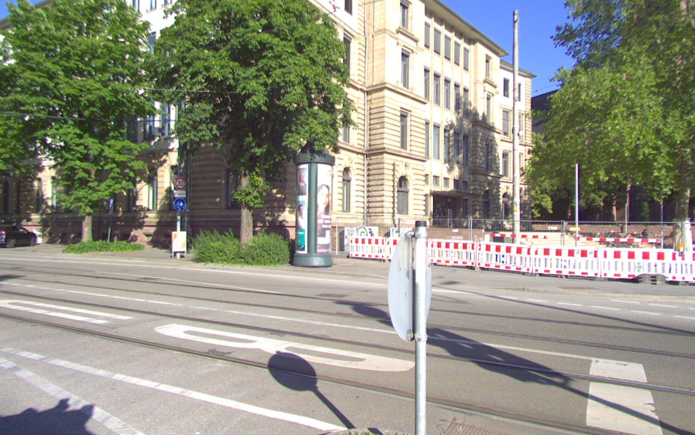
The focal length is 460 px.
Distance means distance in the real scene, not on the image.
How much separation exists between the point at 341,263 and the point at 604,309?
12.6 meters

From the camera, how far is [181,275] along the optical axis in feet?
49.6

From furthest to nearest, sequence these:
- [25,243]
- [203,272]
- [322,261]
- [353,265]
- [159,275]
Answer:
[25,243], [353,265], [322,261], [203,272], [159,275]

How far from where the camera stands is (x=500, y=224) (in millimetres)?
51181

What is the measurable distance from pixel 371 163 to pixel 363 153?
92 cm

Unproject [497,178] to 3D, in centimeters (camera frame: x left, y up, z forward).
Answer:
(-1515, 387, 4730)

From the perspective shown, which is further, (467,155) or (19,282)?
(467,155)

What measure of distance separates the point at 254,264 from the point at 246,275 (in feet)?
8.43

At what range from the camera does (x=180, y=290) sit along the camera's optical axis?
1114cm

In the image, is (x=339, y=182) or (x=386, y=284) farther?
(x=339, y=182)

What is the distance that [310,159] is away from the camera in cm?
1811

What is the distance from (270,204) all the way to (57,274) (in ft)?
40.6

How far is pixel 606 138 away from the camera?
28.2 m

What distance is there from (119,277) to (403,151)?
2458 centimetres

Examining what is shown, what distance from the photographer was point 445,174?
40.8 m

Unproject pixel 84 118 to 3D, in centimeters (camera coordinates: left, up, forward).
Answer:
(1473, 542, 2573)

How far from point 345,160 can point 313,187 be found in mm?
13744

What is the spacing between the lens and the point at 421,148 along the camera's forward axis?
36358 mm

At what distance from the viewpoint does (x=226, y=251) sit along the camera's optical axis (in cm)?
1969

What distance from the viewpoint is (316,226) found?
59.3 feet

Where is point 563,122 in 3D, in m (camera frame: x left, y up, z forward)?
(-14.34, 6.11, 31.14)

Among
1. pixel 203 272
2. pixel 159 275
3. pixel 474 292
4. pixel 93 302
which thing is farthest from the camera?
pixel 203 272

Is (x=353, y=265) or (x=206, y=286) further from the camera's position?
(x=353, y=265)
